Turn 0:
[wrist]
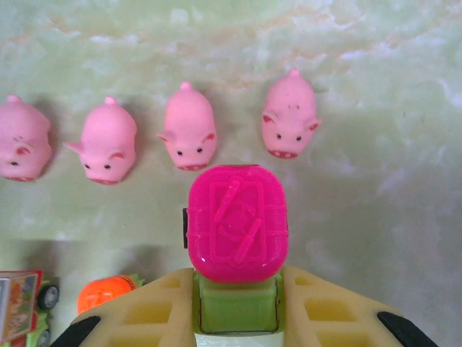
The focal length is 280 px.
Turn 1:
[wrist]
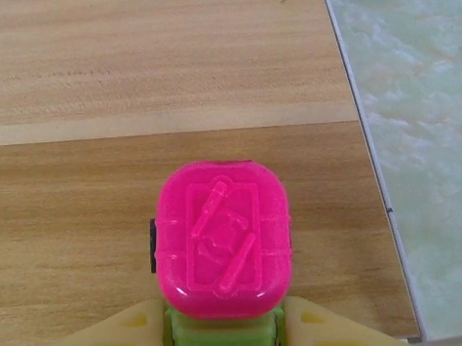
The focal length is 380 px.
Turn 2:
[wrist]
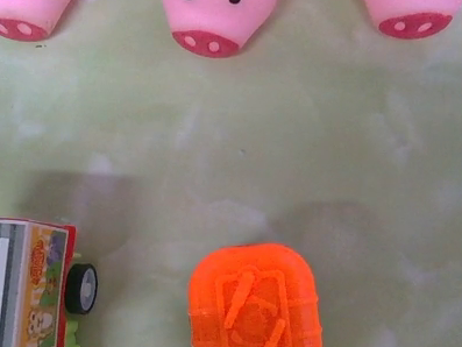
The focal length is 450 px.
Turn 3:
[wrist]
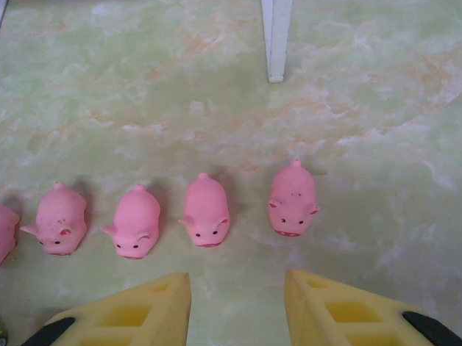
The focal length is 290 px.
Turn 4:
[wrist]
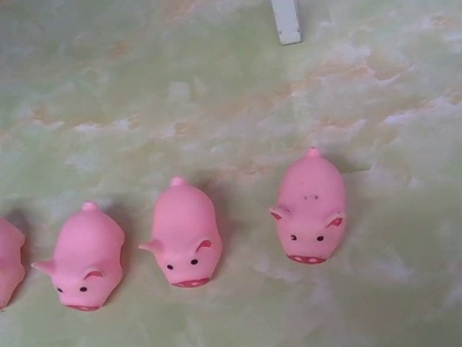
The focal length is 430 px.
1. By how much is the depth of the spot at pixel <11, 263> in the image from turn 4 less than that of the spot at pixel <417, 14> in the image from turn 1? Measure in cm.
18.3
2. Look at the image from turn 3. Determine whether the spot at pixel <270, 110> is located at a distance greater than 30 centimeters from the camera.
no
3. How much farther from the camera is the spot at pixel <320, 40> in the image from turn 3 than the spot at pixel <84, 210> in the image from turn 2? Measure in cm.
13.4
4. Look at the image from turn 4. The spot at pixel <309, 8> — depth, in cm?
26.0
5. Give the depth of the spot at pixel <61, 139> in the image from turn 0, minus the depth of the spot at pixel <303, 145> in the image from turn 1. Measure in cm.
4.1
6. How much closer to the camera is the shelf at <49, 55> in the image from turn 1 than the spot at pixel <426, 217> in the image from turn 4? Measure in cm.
2.6
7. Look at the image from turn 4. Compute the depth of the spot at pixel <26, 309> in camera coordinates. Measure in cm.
22.3
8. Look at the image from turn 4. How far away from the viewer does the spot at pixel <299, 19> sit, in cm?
25.9
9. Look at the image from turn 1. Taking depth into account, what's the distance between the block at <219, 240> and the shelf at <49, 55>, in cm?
13.9
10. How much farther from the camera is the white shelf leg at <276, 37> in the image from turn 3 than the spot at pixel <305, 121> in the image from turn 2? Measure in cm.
7.0
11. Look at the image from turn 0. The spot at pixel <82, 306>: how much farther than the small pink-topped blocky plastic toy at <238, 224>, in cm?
6.3
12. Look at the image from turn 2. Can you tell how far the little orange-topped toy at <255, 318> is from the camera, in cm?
8.2
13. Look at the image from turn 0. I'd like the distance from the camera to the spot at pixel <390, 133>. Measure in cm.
17.8
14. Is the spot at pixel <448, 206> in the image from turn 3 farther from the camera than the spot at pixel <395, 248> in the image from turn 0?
yes
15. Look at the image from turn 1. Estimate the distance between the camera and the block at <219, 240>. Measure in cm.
6.8
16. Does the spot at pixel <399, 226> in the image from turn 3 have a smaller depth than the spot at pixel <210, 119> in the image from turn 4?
yes
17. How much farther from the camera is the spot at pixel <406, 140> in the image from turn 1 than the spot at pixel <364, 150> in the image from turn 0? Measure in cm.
15.8
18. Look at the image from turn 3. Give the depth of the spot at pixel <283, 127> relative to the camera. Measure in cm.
23.2
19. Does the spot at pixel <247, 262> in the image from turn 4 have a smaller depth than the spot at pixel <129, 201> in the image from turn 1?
no
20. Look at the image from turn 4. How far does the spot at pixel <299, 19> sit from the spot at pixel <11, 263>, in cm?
20.6
